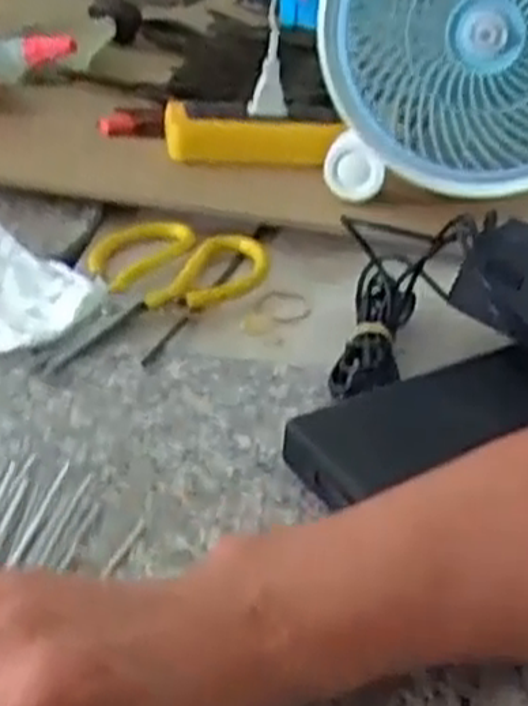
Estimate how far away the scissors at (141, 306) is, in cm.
57.2
